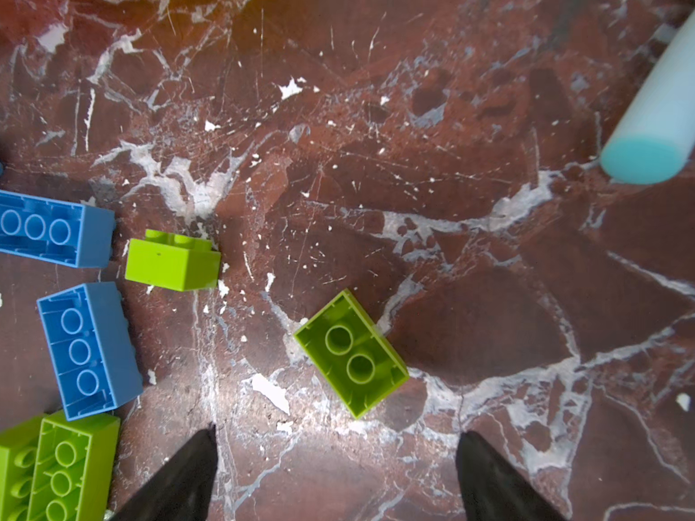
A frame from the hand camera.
Input: Starting at the green lego at pixel (354, 355) in the picture, which horizontal direction leads toward the green cube at pixel (7, 451), right or left?
Output: left
Input: If a zoomed-in crop is centered on the green lego at pixel (354, 355) and I want it on the green cube at pixel (7, 451) instead, which way do I slide the crop, right or left?
Output: left
Input: If someone viewed this photo upside down, would the green lego at pixel (354, 355) look higher than the green cube at pixel (7, 451) to them?
Output: no
